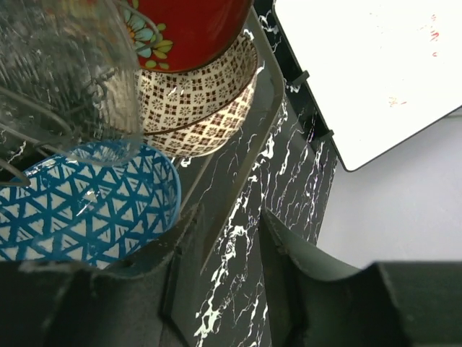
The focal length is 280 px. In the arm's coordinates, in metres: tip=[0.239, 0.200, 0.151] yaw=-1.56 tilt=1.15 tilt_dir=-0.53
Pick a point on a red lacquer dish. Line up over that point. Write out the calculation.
Red lacquer dish: at (193, 32)
Spot straight below the gripper: (107, 202)
Offset right in the image ~ 0.014 m
Offset up in the image ~ 0.119 m
Image right, in the arm's axes = (cos(yaw), sin(yaw)) = (cos(-1.56), sin(-1.56)) = (0.011, -1.000)
Image up, in the arm's axes = (-sin(yaw), cos(yaw)) = (1.000, 0.011)
Move = offset right * image right + offset up * image up = 0.014 * (0.011, -1.000) + 0.119 * (1.000, 0.011) = (0.119, -0.013) m
Target = tip + move = (0.239, 0.200) + (0.119, -0.013) = (0.358, 0.187) m
Length of the move = sqrt(0.119**2 + (-0.013)**2) = 0.120 m
Already lined up (within 0.02 m)? 0.120 >= 0.02, so no
